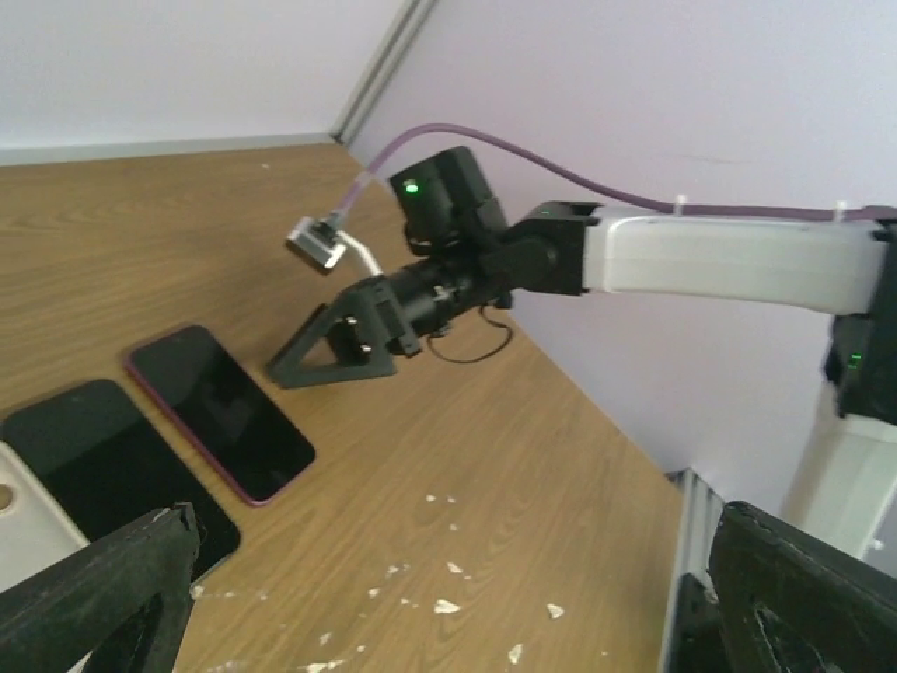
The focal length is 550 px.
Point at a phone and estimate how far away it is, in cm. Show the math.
Location: (194, 379)
Edge pixels: (158, 340), (287, 483)
Size in pixels = √((287 - 158)² + (483 - 340)²) = 193 px
Actual size ≈ 14.4 cm
Depth = focal length × actual size / size in pixels = 550 × 14.4 / 193 = 41.0 cm
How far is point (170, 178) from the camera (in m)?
0.539
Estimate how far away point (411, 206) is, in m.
0.433
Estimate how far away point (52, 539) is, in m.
0.297
